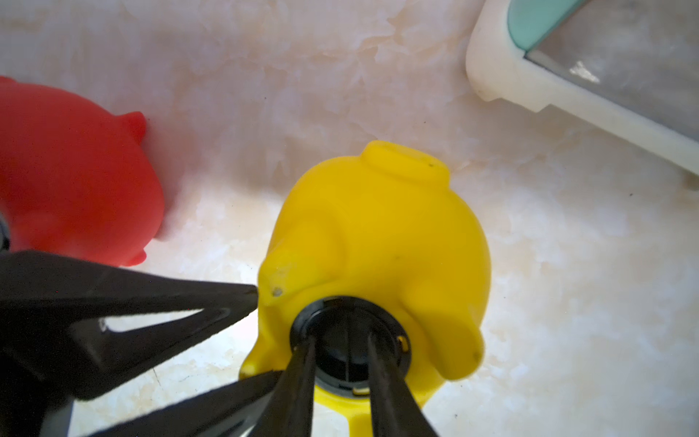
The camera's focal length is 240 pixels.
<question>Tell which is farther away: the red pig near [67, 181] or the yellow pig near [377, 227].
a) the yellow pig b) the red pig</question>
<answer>b)</answer>
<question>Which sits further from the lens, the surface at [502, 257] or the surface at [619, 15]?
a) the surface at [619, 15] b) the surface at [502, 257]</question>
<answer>b)</answer>
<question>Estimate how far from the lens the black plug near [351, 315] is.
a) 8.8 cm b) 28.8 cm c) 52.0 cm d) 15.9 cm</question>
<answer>a)</answer>
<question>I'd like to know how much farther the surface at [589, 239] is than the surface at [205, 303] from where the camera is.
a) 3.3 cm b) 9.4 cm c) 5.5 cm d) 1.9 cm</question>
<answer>c)</answer>
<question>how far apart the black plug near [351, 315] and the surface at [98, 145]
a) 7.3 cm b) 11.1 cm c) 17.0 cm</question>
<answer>c)</answer>
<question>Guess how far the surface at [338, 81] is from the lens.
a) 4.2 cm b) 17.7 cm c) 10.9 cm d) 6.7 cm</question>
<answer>b)</answer>
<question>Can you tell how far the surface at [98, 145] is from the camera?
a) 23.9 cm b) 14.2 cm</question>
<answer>b)</answer>
